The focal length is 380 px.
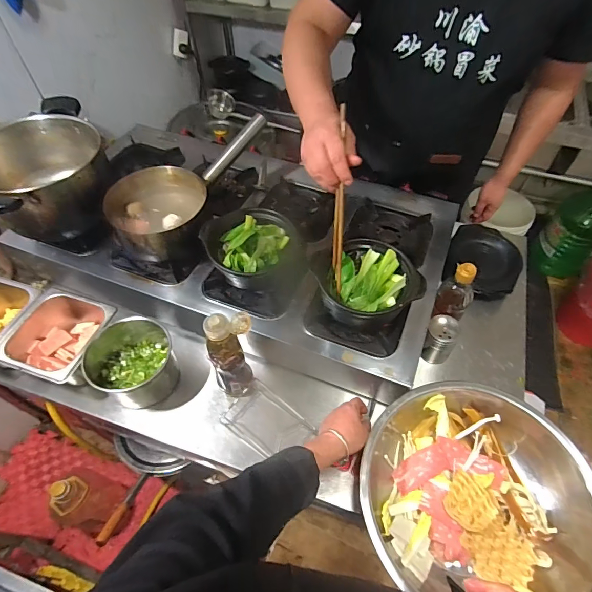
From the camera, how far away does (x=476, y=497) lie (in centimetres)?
57.4

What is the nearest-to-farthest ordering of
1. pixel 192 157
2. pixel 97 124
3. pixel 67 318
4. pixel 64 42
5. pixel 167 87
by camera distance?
pixel 67 318 < pixel 192 157 < pixel 64 42 < pixel 97 124 < pixel 167 87

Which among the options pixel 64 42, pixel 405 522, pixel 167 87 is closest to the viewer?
pixel 405 522

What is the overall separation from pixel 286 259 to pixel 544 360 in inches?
59.96

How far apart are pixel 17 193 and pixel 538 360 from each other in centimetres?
195.3

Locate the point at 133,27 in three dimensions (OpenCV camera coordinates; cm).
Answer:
(-58.2, -95.9, 144.8)

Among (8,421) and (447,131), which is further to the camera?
(8,421)

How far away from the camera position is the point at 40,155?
834 millimetres

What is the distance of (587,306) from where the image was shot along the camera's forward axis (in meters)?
1.485

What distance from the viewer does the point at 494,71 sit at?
2.495ft

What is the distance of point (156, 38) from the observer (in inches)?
61.35

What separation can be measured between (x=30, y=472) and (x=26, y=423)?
0.557 feet

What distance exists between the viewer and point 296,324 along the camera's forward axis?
0.718 metres

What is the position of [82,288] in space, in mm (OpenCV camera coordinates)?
(-527, -15, 953)

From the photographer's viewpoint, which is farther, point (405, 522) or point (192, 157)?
point (192, 157)

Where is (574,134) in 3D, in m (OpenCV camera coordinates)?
(0.981, -0.561, 1.336)

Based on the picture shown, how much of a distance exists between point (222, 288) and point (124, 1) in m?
1.250

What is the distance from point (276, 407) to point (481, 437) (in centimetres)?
37.9

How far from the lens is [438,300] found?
2.481ft

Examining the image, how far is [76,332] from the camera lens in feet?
2.682

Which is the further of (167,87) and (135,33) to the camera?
(167,87)

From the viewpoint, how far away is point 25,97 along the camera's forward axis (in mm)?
1155

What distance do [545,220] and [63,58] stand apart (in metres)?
2.086
